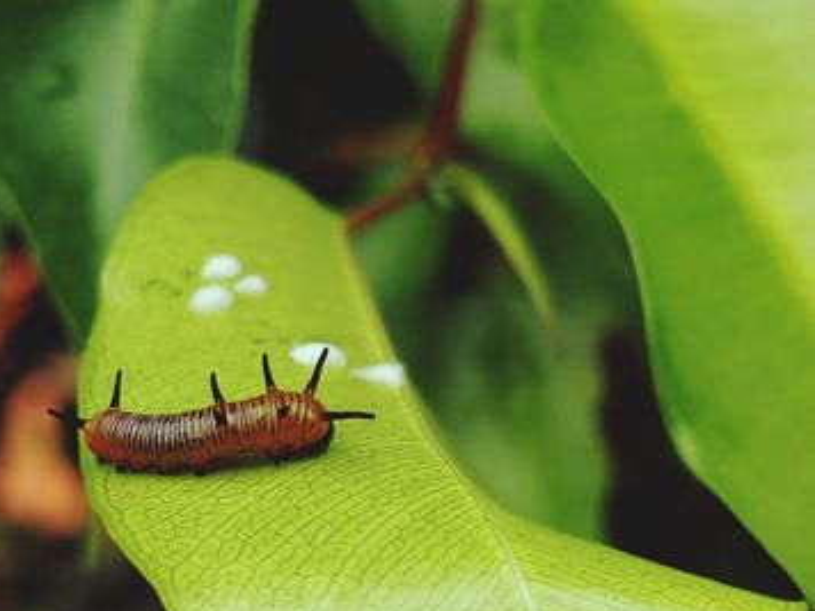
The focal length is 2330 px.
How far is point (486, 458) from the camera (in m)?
0.26
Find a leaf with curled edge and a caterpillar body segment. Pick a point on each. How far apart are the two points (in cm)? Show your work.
Leaf with curled edge: pixel (369, 481), depth ≈ 18.1 cm
Caterpillar body segment: pixel (214, 429), depth ≈ 18.6 cm
Difference across the image ≈ 1.3 cm
Depth difference = 18.6 - 18.1 = 0.5 cm
Total distance = √(difference across the image² + depth difference²) = √(1.3² + 0.5²) = 1.4 cm
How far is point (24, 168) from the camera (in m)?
0.23
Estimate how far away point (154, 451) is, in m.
0.19
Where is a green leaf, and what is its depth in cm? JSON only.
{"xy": [504, 234], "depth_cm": 24.0}
